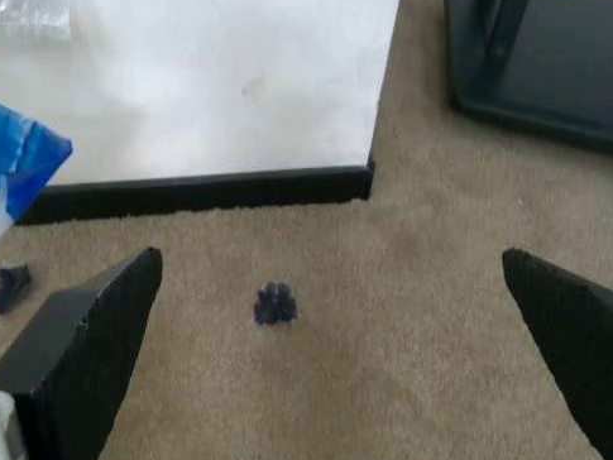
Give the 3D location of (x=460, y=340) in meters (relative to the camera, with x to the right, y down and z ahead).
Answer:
(0.203, 0.110, 0.546)

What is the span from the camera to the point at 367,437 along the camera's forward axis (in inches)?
18.32

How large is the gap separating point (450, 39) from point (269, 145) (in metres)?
0.45

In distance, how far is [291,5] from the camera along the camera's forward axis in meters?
0.47

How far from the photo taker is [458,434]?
47.7 cm

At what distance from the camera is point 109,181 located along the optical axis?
56.4cm

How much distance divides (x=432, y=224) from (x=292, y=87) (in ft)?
0.92

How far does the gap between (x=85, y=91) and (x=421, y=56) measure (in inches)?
26.17

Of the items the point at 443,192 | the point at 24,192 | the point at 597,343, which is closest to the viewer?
the point at 597,343

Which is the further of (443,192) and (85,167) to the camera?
(443,192)

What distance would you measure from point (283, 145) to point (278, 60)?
3.98 inches

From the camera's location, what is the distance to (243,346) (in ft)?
1.68

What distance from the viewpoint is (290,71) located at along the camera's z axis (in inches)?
20.38

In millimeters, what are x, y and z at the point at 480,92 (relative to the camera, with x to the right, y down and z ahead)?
(304, -179, 737)

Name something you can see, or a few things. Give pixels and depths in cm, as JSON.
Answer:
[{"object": "carpet", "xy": [393, 326], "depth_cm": 54.8}]

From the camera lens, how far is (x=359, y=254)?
0.61 metres

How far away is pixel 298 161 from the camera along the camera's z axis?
0.60 meters

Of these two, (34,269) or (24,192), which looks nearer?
(24,192)
